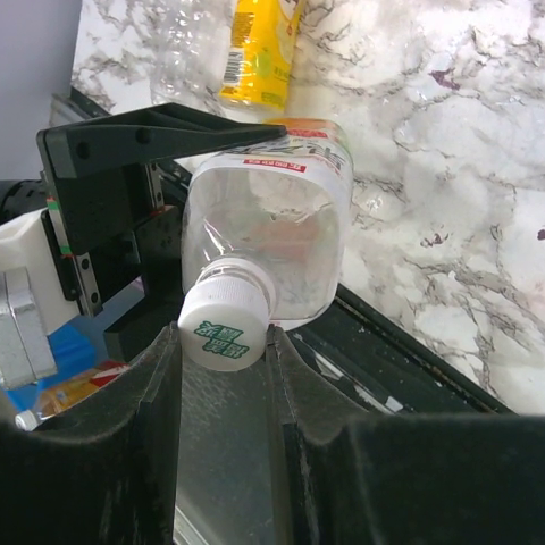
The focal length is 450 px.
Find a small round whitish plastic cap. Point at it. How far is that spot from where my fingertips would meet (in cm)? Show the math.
Where the fingertips would meet: at (230, 334), depth ~ 14.9 cm
Small round whitish plastic cap: at (225, 312), depth ~ 14.1 cm
Ahead = object depth - fingertip depth = 14.1 - 14.9 = -0.8 cm
Right of the fingertips ~ -0.1 cm
Down from the fingertips ~ -0.8 cm
Straight-line distance = sqrt(ahead**2 + right**2 + down**2) = sqrt((-0.8)**2 + (-0.1)**2 + (-0.8)**2) = 1.1 cm
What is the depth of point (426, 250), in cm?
40.3
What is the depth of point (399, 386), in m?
0.452
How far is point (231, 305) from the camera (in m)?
0.140
